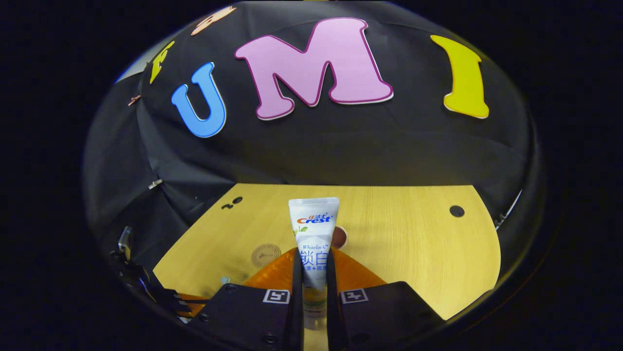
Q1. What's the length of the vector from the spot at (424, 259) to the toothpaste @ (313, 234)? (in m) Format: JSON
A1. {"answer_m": 0.31}

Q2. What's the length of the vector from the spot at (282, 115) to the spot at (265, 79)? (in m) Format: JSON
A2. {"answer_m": 0.13}

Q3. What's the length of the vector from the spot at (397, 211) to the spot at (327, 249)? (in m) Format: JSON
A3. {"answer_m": 0.36}

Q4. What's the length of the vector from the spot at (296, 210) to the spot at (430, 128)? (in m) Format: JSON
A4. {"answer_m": 0.41}

